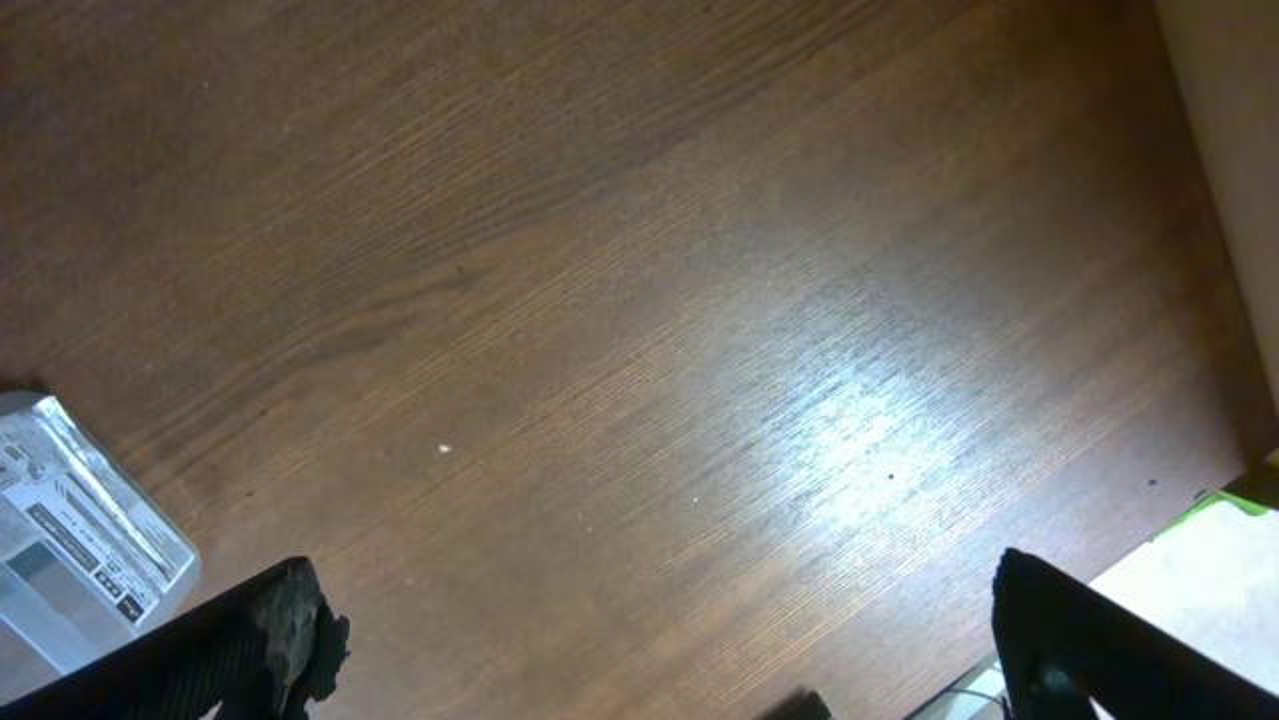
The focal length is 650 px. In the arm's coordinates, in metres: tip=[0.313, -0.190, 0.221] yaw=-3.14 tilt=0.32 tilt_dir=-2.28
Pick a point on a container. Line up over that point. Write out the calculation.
Container: pixel (100, 561)
Spot straight below the gripper: (537, 341)
Error right in the image ≈ -0.168 m
Error up in the image ≈ -0.071 m
Image right, in the arm's axes = (cos(yaw), sin(yaw)) = (cos(-3.14), sin(-3.14)) = (-1.000, -0.002)
Image up, in the arm's axes = (-sin(yaw), cos(yaw)) = (0.002, -1.000)
Move = error right * image right + error up * image up = -0.168 * (-1.000, -0.002) + (-0.071) * (0.002, -1.000) = (0.168, 0.071) m
New position = tip + move = (0.313, -0.190) + (0.168, 0.071) = (0.481, -0.119) m
Distance to move = sqrt(0.168^2 + 0.071^2) = 0.182 m
Lined up before moving (within 0.02 m)? 0.182 >= 0.02, so no
